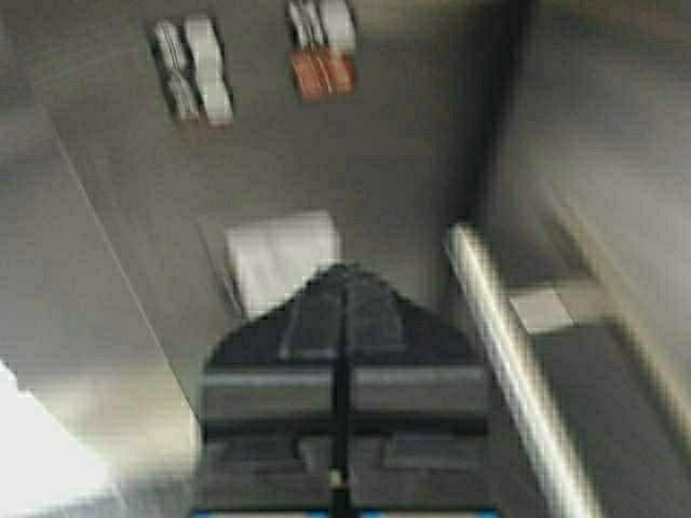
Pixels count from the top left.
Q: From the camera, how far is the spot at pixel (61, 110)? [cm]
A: 45.8
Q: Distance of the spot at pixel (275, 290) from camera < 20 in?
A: no
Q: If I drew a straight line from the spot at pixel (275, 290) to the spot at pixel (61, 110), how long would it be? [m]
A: 0.307
